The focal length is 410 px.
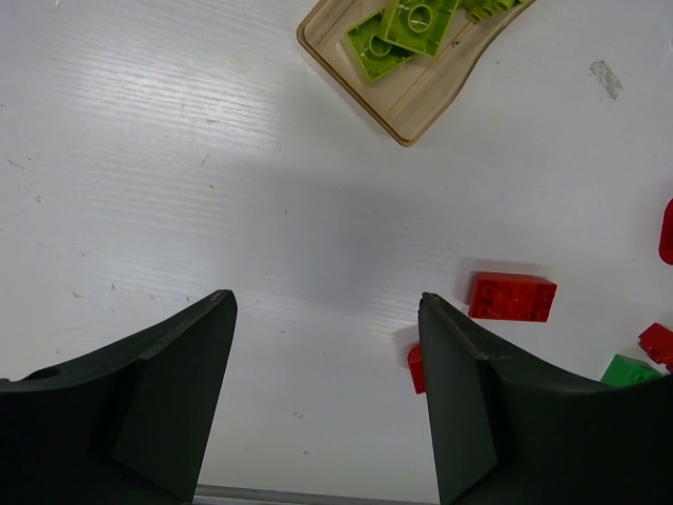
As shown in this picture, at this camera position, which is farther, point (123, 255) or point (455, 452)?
point (123, 255)

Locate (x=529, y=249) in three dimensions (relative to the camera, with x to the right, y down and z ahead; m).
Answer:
(0.147, -0.005, 0.313)

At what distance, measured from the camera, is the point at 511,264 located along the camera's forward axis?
12.42 inches

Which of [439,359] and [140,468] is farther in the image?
[439,359]

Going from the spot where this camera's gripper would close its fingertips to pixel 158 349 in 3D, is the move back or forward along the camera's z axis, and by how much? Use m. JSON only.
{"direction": "back", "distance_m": 0.058}

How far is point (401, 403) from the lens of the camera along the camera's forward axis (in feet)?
1.14

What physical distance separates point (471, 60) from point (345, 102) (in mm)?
85

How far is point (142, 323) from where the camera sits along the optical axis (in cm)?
29.9

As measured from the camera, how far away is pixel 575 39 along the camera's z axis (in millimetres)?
269

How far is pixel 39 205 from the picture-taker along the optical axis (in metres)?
0.27

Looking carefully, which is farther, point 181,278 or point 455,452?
point 181,278

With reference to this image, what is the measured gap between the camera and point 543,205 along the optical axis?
0.995 ft

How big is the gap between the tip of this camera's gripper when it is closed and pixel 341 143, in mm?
155

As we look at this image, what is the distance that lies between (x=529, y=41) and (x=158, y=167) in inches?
10.04

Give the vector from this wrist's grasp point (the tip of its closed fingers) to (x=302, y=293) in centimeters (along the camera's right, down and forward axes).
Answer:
(-1.9, 1.0, 15.5)

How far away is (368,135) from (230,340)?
7.11 inches

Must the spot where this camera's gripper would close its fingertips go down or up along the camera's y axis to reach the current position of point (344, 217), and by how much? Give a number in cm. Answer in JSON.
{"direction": "up", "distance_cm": 4.4}

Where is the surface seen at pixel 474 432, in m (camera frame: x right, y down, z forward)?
(0.027, 0.034, 0.079)

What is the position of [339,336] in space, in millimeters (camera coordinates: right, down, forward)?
(2, 61, 319)

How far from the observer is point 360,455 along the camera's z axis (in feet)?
1.18

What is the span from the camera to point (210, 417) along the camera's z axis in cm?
12.3

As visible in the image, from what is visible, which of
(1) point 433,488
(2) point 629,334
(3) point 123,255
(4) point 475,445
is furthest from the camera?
(1) point 433,488

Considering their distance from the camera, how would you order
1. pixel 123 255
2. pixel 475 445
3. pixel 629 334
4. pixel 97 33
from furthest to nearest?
pixel 629 334 → pixel 123 255 → pixel 97 33 → pixel 475 445

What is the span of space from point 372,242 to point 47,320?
0.781 ft

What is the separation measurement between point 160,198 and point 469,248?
22.1 cm

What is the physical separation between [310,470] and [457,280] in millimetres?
209

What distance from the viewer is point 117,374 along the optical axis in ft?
0.25
